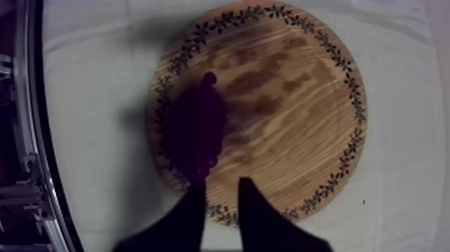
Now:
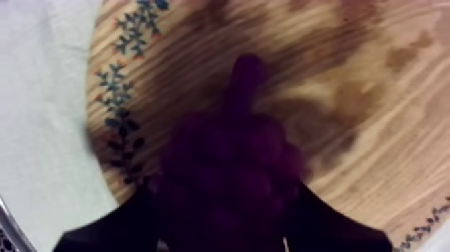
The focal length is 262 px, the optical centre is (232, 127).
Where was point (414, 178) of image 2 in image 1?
[309, 150]
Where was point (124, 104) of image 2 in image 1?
[167, 93]
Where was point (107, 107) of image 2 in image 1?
[159, 93]
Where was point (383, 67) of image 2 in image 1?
[281, 89]
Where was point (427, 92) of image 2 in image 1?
[308, 102]
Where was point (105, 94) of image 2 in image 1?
[159, 88]
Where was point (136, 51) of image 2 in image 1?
[177, 72]
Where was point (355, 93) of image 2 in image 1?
[267, 100]
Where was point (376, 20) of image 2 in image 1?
[276, 68]
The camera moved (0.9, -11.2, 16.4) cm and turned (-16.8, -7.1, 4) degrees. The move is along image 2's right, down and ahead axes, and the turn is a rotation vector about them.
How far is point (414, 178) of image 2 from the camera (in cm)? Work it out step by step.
Same point in image 1: (309, 150)
Lens distortion: too large to triangulate
Depth ~ 15.5 cm
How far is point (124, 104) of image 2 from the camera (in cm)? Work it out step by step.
Same point in image 1: (167, 93)
Lens distortion: too large to triangulate
Depth ~ 12.7 cm
